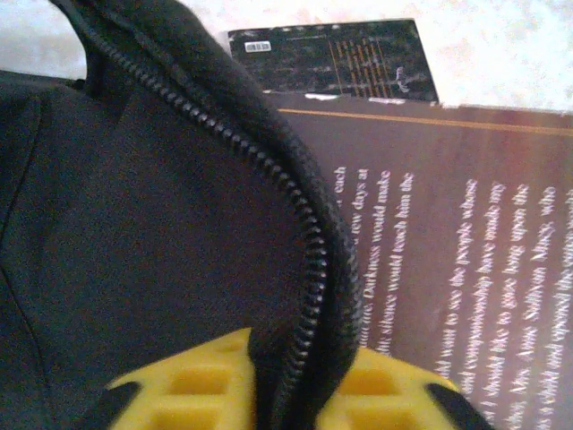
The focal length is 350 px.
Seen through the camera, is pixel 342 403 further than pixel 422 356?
No

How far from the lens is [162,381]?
65 millimetres

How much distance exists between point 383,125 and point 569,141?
48 mm

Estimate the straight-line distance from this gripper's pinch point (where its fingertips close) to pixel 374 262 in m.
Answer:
0.03

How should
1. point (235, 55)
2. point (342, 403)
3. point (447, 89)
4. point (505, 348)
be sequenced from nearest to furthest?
point (342, 403) → point (505, 348) → point (235, 55) → point (447, 89)

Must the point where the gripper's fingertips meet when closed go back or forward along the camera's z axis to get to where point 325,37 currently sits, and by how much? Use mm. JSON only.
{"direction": "forward", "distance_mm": 274}

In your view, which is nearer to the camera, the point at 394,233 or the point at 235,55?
the point at 394,233

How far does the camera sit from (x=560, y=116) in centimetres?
9.4

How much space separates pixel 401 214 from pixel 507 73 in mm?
426

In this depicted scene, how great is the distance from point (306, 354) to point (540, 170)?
7.7 cm

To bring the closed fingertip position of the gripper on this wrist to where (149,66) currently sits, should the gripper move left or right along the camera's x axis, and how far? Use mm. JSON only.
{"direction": "left", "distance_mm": 31}

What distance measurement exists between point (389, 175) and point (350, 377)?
0.05 metres

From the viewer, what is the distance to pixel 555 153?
0.300ft

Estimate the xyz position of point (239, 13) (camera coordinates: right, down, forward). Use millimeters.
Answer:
(-45, -222, 381)

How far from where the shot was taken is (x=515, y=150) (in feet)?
0.30

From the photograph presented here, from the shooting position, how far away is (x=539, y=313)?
90 millimetres

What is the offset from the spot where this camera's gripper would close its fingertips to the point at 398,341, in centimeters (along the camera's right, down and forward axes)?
(3.1, -0.1, 0.2)

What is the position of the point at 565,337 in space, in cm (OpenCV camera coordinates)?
(7.3, 3.0, 8.9)

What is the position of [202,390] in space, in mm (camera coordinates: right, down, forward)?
(-16, 36, 73)

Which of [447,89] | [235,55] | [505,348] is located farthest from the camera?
[447,89]

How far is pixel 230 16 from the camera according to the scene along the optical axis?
379 mm

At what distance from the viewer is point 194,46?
76 mm

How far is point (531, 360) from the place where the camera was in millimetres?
91

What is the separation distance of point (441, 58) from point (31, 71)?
0.43 m

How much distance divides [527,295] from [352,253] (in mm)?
57

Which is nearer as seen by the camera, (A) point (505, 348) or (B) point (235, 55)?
(A) point (505, 348)

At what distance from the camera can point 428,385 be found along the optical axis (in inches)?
2.49
